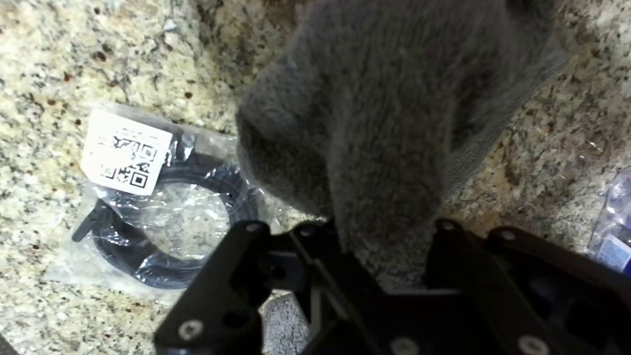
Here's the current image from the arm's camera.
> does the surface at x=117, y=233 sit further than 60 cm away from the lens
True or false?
False.
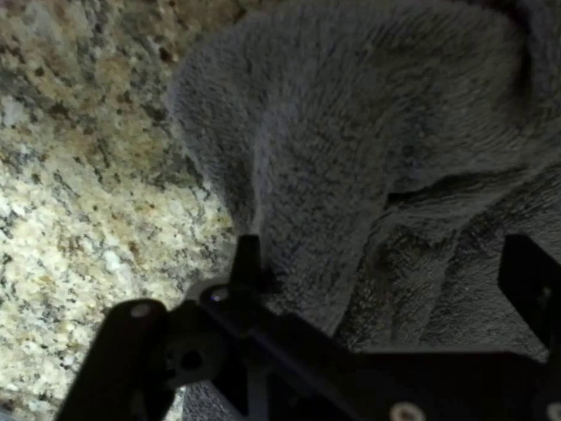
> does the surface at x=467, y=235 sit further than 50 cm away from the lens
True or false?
False.
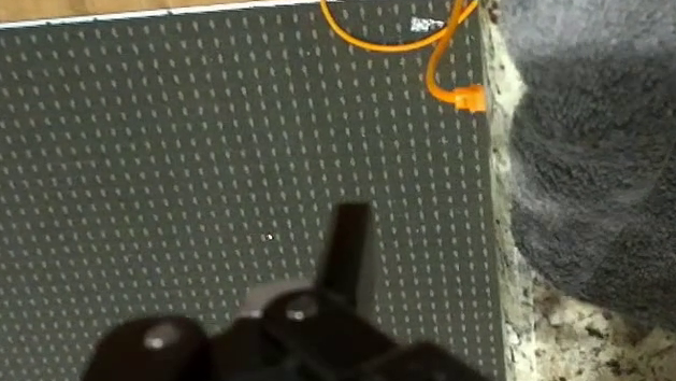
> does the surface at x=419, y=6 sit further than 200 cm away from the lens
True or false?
False.
